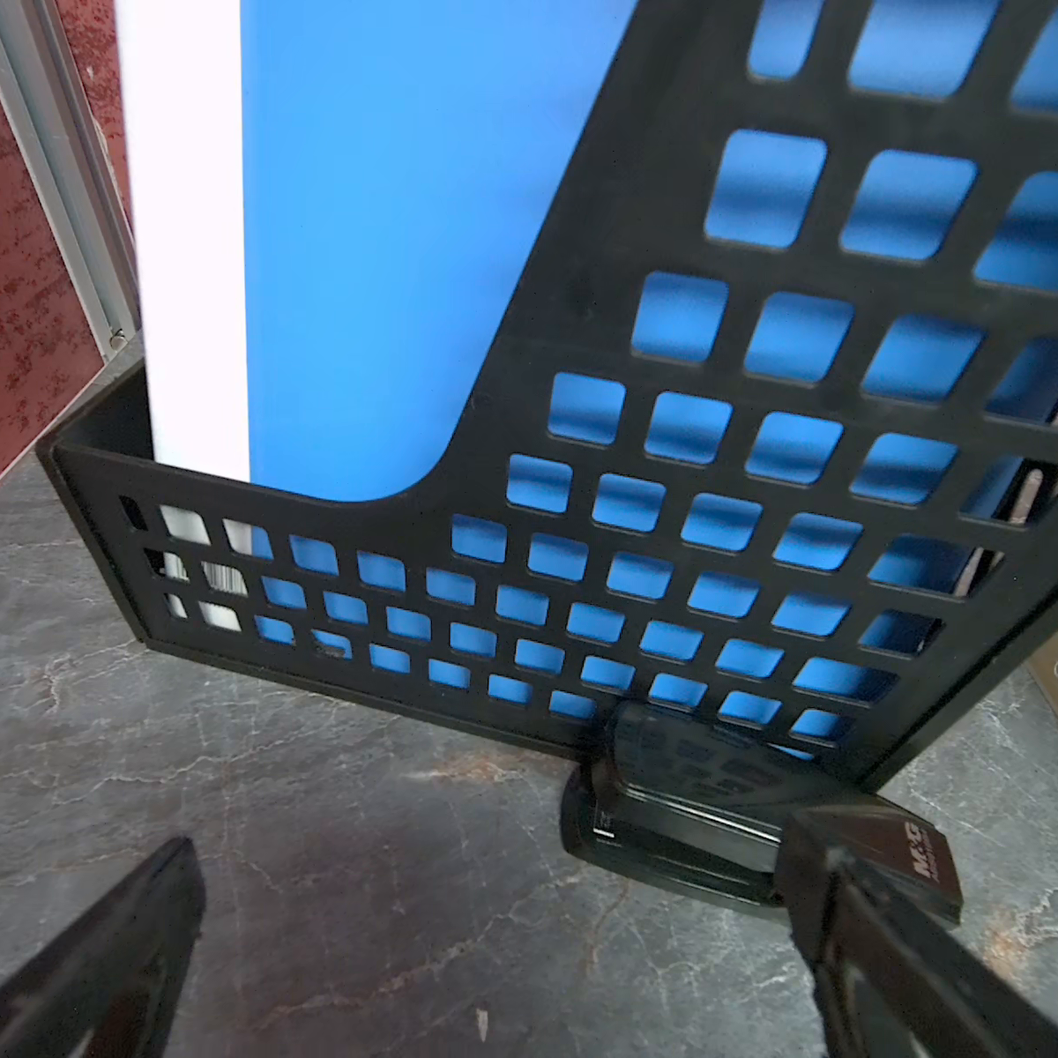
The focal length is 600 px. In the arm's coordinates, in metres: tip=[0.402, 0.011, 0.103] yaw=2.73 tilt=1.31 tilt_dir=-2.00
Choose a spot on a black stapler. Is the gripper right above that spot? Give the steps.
Black stapler: at (681, 804)
Where the gripper would land: (472, 1009)
Error right in the image ≈ 0.052 m
Error up in the image ≈ 0.033 m
Image right, in the arm's axes = (cos(yaw), sin(yaw)) = (cos(2.73), sin(2.73)) = (-0.916, 0.400)
Image up, in the arm's axes = (-sin(yaw), cos(yaw)) = (-0.400, -0.916)
Move = error right * image right + error up * image up = 0.052 * (-0.916, 0.400) + 0.033 * (-0.400, -0.916) = (-0.061, -0.009) m
New position = tip + move = (0.402, 0.011) + (-0.061, -0.009) = (0.341, 0.002) m
Length of the move = sqrt((-0.061)^2 + (-0.009)^2) = 0.062 m
Lined up (within 0.02 m)? 0.062 >= 0.02, so no
